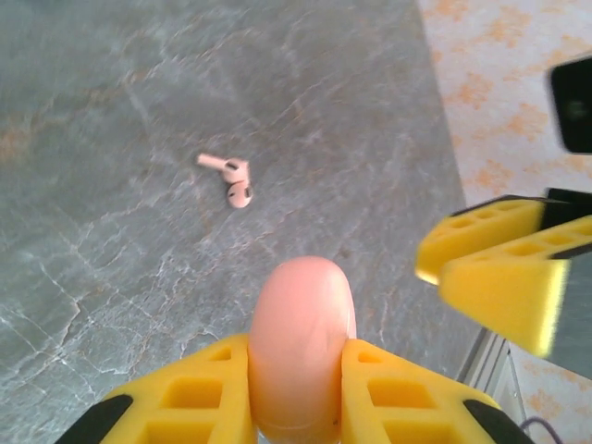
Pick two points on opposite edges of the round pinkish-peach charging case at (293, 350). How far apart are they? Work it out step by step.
Physical size ≈ 2.0 cm
Edges: (249, 350), (342, 350)
Apparent size = 342 - 249 = 93 px
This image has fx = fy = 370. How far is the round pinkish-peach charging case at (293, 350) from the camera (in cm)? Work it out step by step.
Depth = focal length × physical size / apparent size = 370 × 2.0 / 93 = 8.0 cm
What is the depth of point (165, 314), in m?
0.189
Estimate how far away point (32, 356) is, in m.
0.146
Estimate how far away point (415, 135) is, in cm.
46.5
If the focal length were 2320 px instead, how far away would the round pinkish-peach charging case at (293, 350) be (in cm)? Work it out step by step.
Depth = focal length × physical size / apparent size = 2320 × 2.0 / 93 = 49.9 cm
